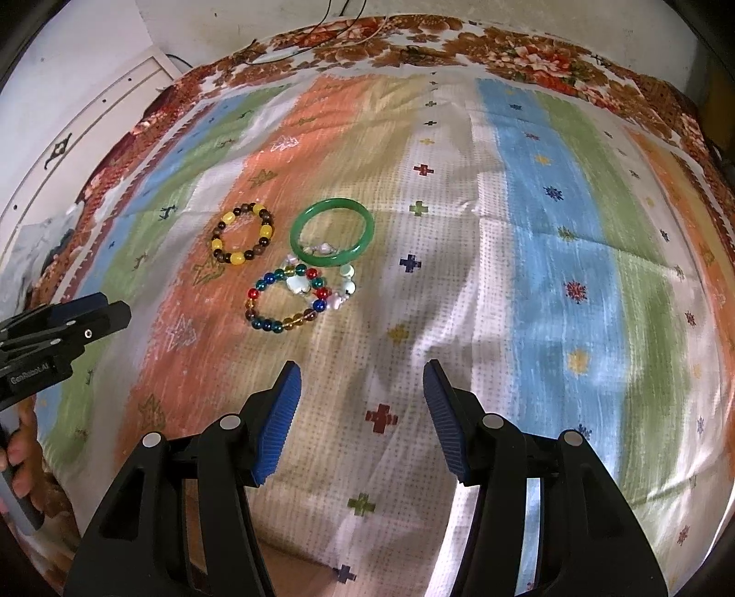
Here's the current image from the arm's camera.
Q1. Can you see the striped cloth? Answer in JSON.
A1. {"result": true}

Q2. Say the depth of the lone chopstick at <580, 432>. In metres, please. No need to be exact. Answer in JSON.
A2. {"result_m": null}

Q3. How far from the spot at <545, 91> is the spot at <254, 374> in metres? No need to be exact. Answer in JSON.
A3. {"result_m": 0.67}

